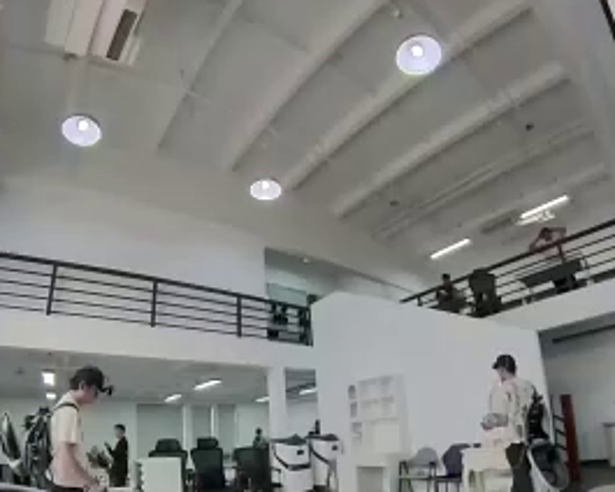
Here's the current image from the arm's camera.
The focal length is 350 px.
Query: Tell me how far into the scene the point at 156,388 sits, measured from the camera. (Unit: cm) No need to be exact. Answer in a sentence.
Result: The range from the camera to the point at 156,388 is 559 cm.
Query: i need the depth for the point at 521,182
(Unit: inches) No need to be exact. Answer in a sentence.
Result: From the viewpoint of this photo, the point at 521,182 is 271 in away.
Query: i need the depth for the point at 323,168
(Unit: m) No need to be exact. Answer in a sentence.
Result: The range from the camera to the point at 323,168 is 7.68 m.
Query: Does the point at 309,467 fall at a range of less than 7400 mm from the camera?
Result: Yes
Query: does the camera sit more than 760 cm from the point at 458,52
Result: No
